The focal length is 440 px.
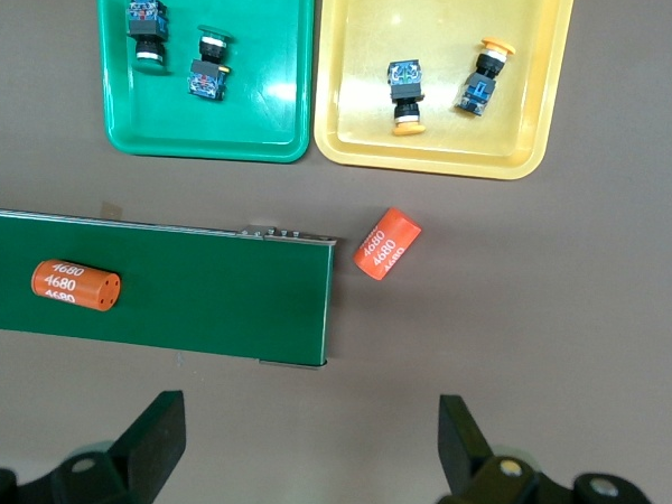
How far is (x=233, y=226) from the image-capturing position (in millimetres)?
570

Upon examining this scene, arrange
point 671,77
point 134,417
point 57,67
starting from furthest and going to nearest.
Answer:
point 134,417 → point 57,67 → point 671,77

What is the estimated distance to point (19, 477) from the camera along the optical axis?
70.2 centimetres

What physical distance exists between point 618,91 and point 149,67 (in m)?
0.557

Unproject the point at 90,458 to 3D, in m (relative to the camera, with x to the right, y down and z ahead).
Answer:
(-0.062, 0.053, 0.111)

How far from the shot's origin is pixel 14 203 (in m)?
0.595

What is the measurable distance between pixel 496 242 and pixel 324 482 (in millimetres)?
432

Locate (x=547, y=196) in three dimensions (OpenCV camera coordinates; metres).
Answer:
(0.257, -0.067, 0.519)

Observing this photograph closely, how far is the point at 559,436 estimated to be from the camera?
1.937 feet

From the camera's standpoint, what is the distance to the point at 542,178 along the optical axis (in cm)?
51.5

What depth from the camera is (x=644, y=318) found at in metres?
0.540

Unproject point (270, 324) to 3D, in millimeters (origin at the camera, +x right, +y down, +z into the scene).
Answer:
(-78, 86, 519)

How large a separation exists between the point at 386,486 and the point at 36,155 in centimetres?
67.3

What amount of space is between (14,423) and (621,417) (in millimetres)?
892

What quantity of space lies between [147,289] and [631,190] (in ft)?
1.946

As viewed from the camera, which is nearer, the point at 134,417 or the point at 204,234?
the point at 204,234

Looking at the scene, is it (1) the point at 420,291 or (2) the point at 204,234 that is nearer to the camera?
(2) the point at 204,234

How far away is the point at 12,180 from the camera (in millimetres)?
587

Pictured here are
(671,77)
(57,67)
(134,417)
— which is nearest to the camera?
(671,77)

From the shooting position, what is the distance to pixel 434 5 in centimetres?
48.3

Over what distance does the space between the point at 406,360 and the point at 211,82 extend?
1.404ft

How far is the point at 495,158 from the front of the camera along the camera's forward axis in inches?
20.13
